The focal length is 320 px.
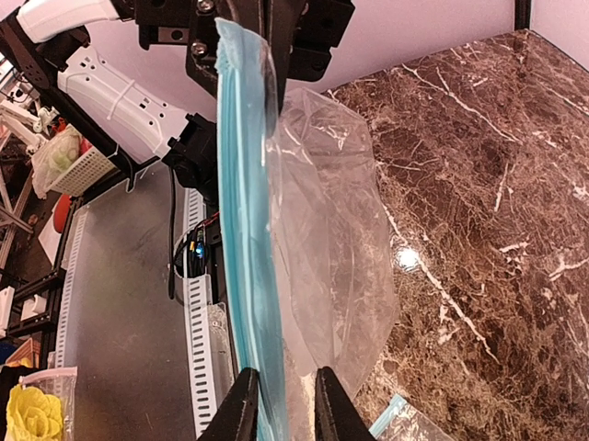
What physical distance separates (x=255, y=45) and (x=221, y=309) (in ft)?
1.26

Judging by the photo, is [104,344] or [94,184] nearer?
[104,344]

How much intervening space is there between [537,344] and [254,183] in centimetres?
35.3

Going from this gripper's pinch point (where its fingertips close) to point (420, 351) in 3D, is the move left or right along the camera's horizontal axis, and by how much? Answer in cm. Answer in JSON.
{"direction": "right", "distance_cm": 14.3}

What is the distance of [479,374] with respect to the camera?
0.26 metres

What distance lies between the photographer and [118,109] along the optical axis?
0.35 meters

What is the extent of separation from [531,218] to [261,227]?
1.282ft

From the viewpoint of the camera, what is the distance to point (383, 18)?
1.619 ft

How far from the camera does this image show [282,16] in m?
0.08

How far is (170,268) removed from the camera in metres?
0.48

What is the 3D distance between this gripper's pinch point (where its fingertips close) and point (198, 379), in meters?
0.34

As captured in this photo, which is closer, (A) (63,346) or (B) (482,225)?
(B) (482,225)

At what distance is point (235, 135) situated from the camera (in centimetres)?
7.2

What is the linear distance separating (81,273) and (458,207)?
2.356ft

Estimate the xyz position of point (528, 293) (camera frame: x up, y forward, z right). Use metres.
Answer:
(-0.081, 0.275, 0.272)

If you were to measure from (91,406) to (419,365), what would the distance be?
514 millimetres

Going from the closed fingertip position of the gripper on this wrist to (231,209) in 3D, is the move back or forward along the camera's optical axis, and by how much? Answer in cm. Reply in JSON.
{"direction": "back", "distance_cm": 1.8}

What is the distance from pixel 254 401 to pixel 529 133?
1.663 ft

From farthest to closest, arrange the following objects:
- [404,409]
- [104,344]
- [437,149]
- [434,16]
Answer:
1. [434,16]
2. [104,344]
3. [437,149]
4. [404,409]

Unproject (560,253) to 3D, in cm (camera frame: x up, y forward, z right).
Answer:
(-3.8, 27.6, 32.8)

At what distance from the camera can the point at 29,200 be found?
2999 mm

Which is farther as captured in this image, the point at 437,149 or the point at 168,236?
the point at 168,236

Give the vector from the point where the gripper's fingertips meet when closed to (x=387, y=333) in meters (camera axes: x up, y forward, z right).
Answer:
(-0.072, 0.226, 0.112)

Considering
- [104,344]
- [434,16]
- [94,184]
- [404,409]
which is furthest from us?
[94,184]

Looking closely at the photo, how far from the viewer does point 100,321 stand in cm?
49.3

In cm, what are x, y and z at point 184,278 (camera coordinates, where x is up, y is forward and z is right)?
(-9.0, 46.7, -15.7)

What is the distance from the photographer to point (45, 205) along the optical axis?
2.71 m
